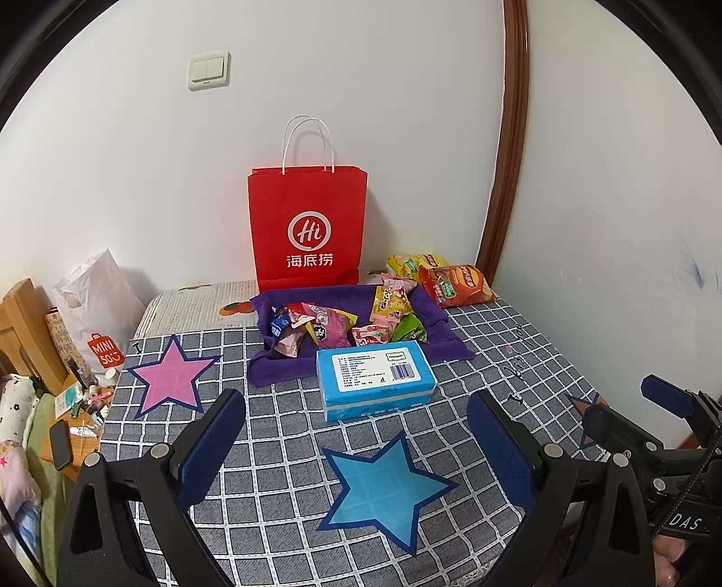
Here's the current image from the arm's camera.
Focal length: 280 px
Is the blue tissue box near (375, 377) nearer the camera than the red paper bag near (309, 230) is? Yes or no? yes
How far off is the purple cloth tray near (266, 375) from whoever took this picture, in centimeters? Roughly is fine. 40
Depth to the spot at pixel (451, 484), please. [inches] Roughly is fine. 11
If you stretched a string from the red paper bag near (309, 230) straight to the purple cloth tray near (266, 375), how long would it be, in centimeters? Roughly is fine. 28
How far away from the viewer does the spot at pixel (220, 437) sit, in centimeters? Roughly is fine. 8
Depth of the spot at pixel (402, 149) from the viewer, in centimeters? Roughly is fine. 59
